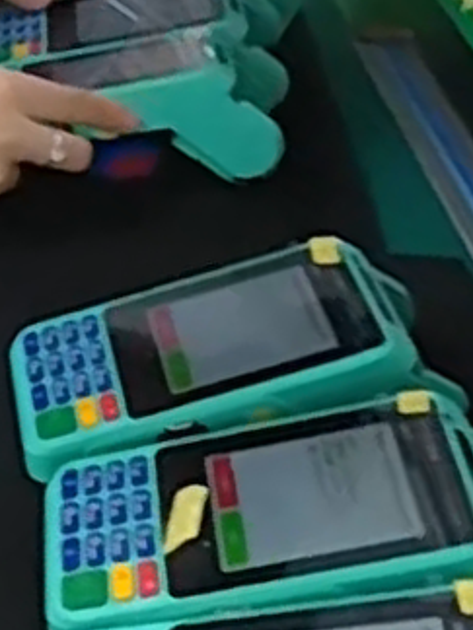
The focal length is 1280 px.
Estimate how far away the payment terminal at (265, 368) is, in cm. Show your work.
Endpoints: (11, 388), (412, 319)
True span ≈ 16.3 cm
Span in pixels = √((412 − 11)² + (388 − 319)²) = 407 px
Depth = focal length × true span ÷ span in pixels = 1280 × 16.3 ÷ 407 = 51.3 cm
